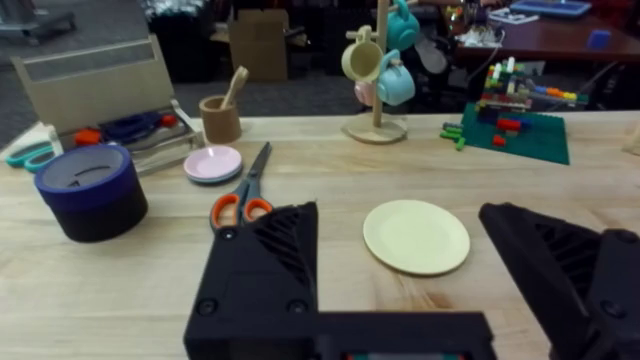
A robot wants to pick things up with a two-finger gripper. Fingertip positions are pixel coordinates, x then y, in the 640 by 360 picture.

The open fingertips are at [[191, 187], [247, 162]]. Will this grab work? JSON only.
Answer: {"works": true}

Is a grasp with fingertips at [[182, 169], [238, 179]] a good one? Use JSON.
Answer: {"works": true}

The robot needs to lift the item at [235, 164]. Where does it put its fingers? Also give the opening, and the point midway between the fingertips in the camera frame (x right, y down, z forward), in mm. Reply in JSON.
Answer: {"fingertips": [[182, 175], [245, 163]], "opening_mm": 90, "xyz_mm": [-147, -20, 524]}

